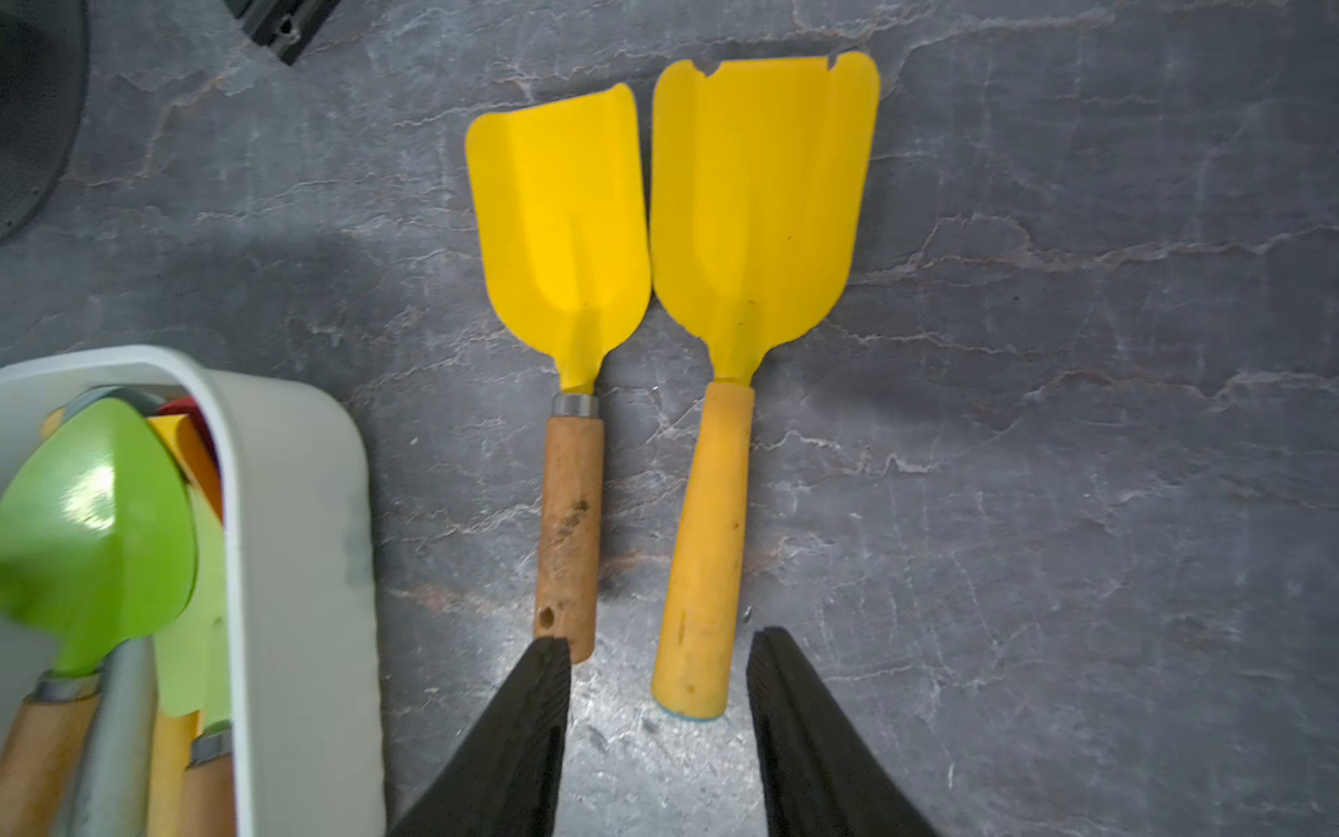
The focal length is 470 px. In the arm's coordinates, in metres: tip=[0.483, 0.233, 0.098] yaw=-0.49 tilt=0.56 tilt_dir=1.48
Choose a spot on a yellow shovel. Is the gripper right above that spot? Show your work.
Yellow shovel: at (754, 202)
Spot straight below the gripper: (705, 587)
Error right in the picture ~ 0.015 m
Error up in the picture ~ 0.119 m
Picture right, in the arm's axes = (cos(yaw), sin(yaw)) = (cos(-0.49), sin(-0.49)) = (0.882, -0.471)
Picture up, in the arm's axes = (-sin(yaw), cos(yaw)) = (0.471, 0.882)
Move = error right * picture right + error up * picture up = 0.015 * (0.882, -0.471) + 0.119 * (0.471, 0.882) = (0.069, 0.098) m
New position = tip + move = (0.483, 0.233) + (0.069, 0.098) = (0.552, 0.331) m
Distance to move = sqrt(0.069**2 + 0.098**2) = 0.120 m
Lined up (within 0.02 m)? 0.120 >= 0.02, so no
